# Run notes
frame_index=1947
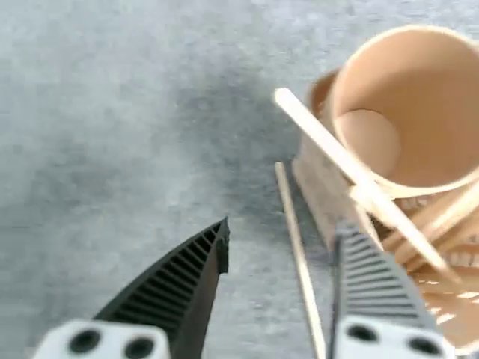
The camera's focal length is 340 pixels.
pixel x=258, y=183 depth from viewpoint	0.320 m
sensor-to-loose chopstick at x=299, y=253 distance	0.304 m
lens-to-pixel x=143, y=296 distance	0.089 m
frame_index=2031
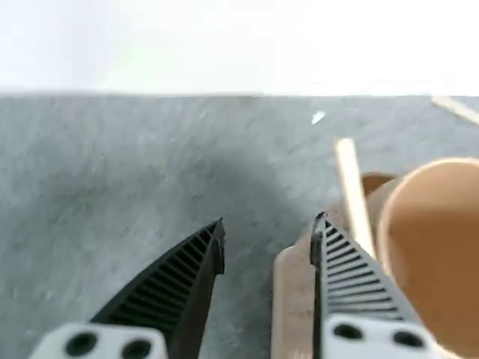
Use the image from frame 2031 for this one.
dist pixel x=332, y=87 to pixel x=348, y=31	0.051 m
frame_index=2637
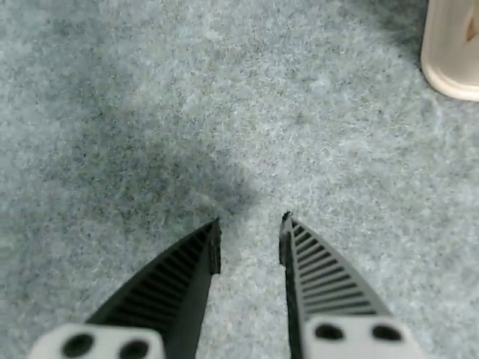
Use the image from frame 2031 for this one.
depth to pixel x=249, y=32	0.295 m
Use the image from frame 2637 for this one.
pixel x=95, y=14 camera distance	0.170 m
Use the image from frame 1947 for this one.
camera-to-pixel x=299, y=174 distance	0.288 m
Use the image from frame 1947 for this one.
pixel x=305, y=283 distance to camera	0.299 m
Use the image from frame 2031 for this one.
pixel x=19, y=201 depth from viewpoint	0.306 m
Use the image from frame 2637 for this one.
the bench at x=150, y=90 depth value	0.164 m
